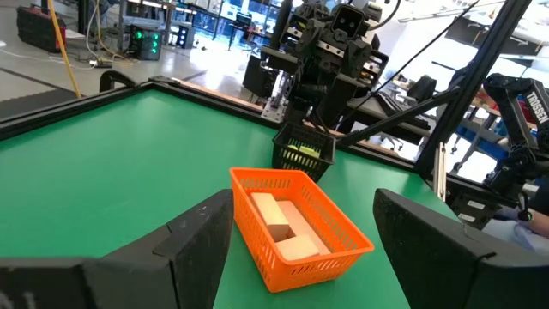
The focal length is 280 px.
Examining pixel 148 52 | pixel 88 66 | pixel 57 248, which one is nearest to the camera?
pixel 57 248

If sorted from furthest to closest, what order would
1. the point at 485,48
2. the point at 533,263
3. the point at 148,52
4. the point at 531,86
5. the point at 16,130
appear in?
the point at 148,52, the point at 531,86, the point at 485,48, the point at 16,130, the point at 533,263

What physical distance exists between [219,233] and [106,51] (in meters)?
4.379

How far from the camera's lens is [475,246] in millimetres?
62

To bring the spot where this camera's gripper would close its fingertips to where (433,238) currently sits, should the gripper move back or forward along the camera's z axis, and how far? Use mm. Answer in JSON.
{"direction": "back", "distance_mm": 39}

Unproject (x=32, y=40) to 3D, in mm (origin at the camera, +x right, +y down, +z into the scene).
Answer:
(-2784, -1325, 3132)

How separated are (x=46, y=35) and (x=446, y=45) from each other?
180.70 inches

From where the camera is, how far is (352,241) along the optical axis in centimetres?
30.0

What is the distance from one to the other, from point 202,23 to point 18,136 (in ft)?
14.312

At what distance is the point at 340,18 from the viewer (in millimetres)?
481

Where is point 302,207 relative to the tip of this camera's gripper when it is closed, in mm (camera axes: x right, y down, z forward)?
(24, 48, 262)

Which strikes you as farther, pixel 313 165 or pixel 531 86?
pixel 531 86

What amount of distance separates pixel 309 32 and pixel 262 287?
0.385m

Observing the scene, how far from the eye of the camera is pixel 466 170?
3.132 meters

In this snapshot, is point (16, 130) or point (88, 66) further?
point (88, 66)

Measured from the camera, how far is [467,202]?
0.705m

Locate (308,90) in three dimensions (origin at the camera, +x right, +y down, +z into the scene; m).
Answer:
(0.074, -0.156, 0.651)

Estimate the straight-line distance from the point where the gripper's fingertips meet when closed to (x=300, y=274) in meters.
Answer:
0.178

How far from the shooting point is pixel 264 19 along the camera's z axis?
157.57 inches

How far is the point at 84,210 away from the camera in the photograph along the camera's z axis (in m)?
0.285

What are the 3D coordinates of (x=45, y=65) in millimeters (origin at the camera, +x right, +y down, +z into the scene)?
(-2349, -931, 2796)

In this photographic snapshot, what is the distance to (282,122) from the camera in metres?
0.690

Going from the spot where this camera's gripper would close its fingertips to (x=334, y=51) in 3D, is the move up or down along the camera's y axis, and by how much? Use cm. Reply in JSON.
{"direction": "up", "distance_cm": 19.5}

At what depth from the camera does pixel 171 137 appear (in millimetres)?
487

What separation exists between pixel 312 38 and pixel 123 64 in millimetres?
3588

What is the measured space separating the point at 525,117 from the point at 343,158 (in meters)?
0.474

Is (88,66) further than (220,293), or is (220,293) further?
(88,66)
